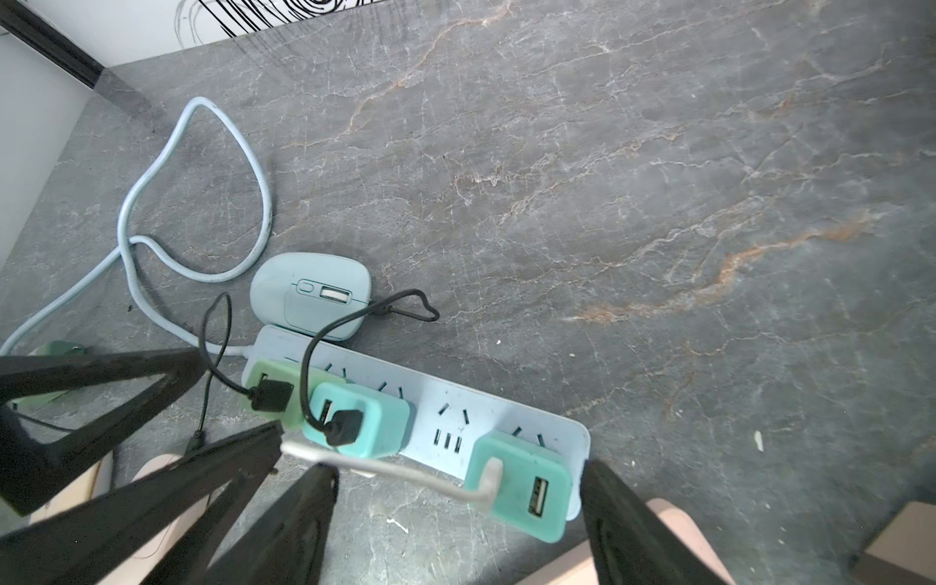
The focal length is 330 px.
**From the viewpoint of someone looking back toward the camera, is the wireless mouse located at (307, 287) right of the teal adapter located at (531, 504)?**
yes

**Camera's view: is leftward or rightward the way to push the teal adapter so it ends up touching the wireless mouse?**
leftward

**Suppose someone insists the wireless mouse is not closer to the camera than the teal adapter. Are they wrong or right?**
right

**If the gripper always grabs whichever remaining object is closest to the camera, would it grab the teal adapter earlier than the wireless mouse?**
yes

